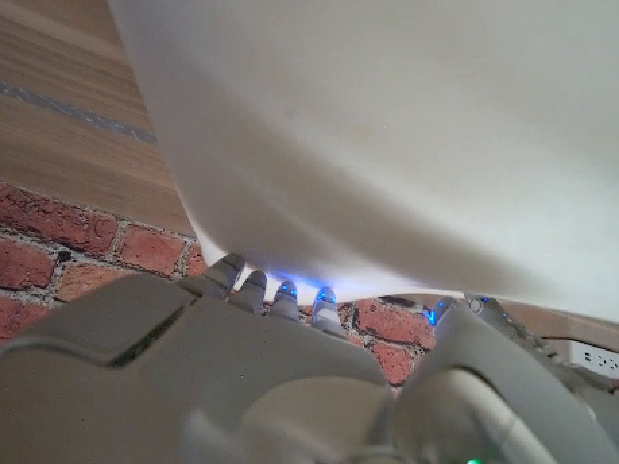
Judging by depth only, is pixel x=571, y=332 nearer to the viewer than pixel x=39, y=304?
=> No
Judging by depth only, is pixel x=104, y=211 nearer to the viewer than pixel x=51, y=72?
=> No
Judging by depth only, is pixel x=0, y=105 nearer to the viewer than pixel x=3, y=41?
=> No
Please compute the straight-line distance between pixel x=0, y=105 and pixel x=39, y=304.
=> 0.271 m
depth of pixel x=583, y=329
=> 0.500 m
